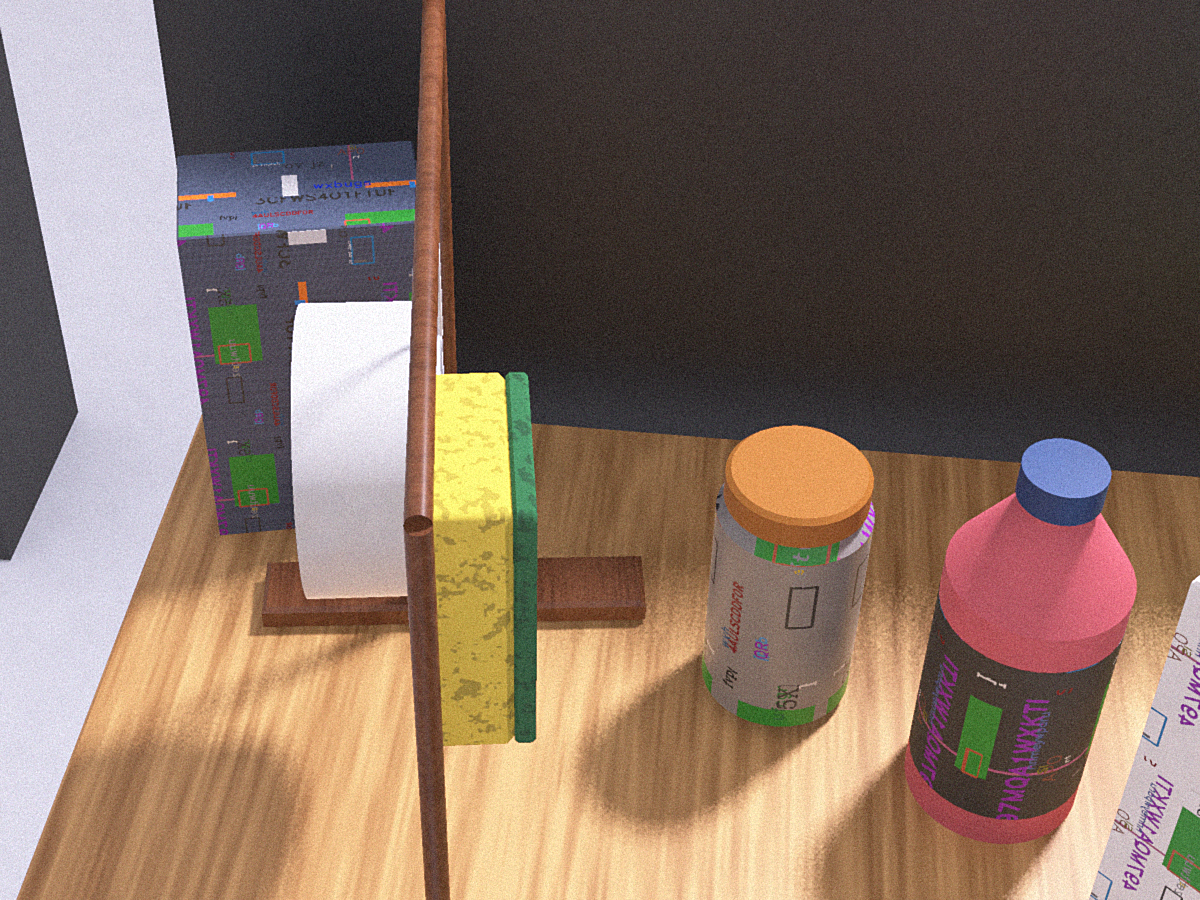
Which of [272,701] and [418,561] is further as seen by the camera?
[272,701]

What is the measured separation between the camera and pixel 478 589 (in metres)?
0.489

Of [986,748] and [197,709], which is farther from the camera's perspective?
[197,709]

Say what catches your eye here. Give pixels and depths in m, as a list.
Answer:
- sponge (486, 558): 0.482 m
- jar (787, 575): 0.715 m

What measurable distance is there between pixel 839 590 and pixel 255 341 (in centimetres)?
25.5

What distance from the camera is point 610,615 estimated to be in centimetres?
81.6

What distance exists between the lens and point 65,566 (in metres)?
1.964

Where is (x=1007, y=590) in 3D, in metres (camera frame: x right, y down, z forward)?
(0.140, 0.048, 0.665)

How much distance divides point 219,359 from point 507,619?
32.8cm

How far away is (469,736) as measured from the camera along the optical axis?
1.731 feet

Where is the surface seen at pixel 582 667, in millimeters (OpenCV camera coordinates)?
(-7, 90, 800)

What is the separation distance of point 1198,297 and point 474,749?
0.384 metres

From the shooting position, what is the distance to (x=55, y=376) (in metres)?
2.052

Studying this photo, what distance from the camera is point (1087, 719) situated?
70.2 centimetres

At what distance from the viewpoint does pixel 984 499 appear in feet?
2.896

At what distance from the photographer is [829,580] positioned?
2.362ft

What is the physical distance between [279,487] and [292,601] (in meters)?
0.057

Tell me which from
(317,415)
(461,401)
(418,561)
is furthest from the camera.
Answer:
(317,415)
